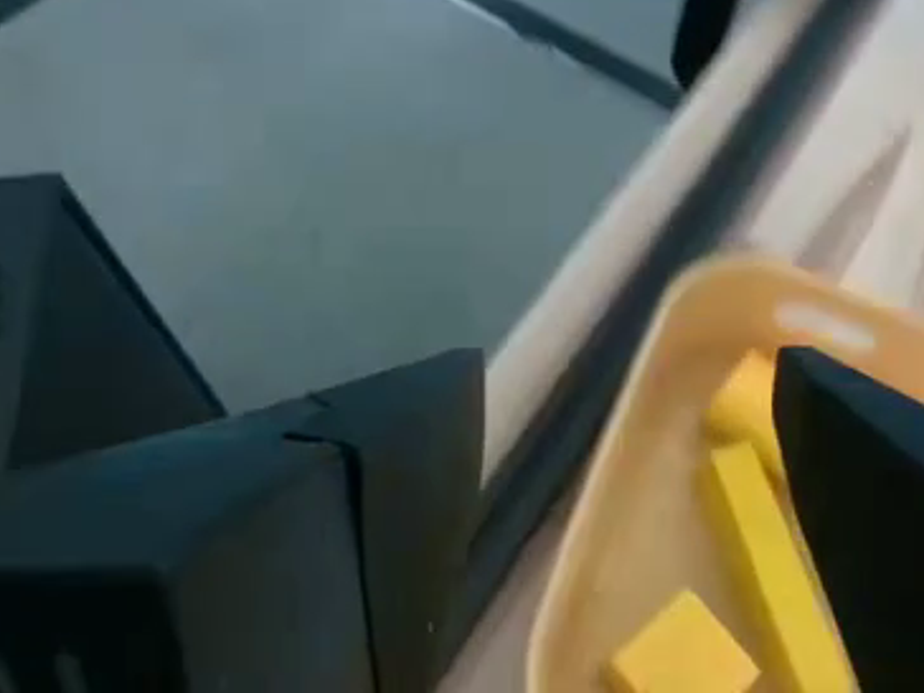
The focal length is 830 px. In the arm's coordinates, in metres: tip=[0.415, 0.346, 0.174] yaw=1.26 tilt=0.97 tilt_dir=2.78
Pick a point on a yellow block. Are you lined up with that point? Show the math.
Yellow block: at (681, 656)
Spot straight below the gripper: (568, 589)
Offset right in the picture ≈ 0.032 m
Offset up in the picture ≈ -0.011 m
Picture right, in the arm's axes = (cos(yaw), sin(yaw)) = (cos(1.26), sin(1.26)) = (0.306, 0.952)
Picture up, in the arm's axes = (-sin(yaw), cos(yaw)) = (-0.952, 0.306)
Move = offset right × picture right + offset up × picture up = 0.032 × (0.306, 0.952) + (-0.011) × (-0.952, 0.306) = (0.020, 0.027) m
New position = tip + move = (0.415, 0.346) + (0.020, 0.027) = (0.435, 0.373) m
Length of the move = √(0.020² + 0.027²) = 0.034 m
Lined up (within 0.02 m)? 0.034 ≥ 0.02, so no
